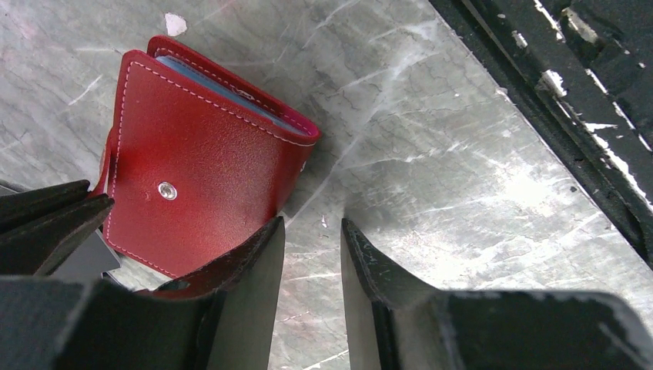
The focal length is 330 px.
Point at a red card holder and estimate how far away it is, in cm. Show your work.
Position in the image: (202, 159)
Opposite edges: (112, 128), (277, 211)
Size in pixels = √((277 − 112)² + (211 − 128)²) = 185 px
Real size ≈ 7.5 cm
Distance = focal length × real size / size in pixels = 330 × 7.5 / 185 = 13.4 cm
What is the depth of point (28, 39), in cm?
15.5
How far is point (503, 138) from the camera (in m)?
0.12
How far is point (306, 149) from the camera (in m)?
0.13
